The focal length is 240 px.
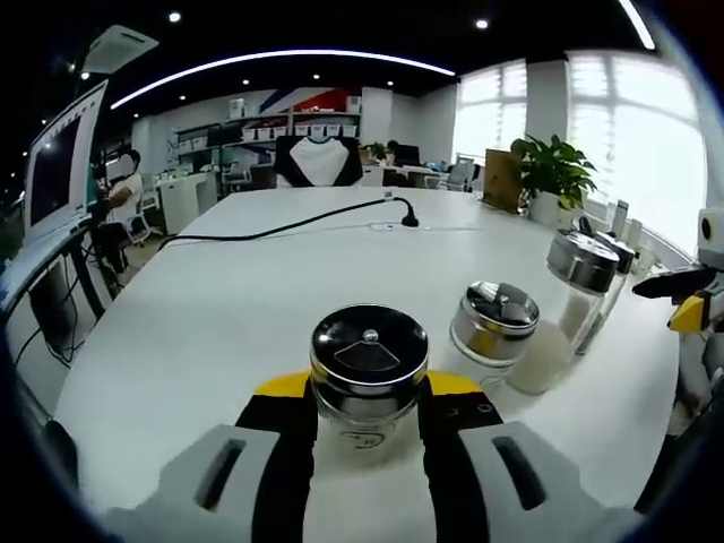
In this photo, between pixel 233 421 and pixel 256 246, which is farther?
pixel 256 246

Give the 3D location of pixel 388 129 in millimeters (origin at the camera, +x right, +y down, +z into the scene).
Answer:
(410, -3011, 4515)

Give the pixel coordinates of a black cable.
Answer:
[282,226]

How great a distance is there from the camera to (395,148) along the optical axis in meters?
3.102

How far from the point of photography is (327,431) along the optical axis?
0.120 meters

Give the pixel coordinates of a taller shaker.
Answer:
(575, 295)

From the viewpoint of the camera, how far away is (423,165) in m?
3.278

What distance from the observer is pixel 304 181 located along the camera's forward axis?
1.070m

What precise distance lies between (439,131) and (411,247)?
460.8cm

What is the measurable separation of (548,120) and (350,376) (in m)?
3.068

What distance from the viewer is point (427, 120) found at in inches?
169.01

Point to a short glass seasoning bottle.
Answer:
[369,378]

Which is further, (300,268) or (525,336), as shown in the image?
(300,268)

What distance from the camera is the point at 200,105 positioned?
318.2 cm

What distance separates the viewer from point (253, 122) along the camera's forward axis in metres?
3.812

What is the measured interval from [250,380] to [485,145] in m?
3.836

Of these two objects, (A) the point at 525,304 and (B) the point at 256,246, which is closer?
(A) the point at 525,304

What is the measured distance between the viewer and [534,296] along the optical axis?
27.0cm

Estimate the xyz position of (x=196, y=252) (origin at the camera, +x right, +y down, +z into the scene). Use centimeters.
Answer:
(-30.1, -2.7, 33.2)

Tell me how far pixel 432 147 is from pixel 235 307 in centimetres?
498.7

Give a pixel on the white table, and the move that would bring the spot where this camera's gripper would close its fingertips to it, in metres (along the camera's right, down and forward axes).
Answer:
(226, 318), offset (-0.141, 0.000, 0.079)
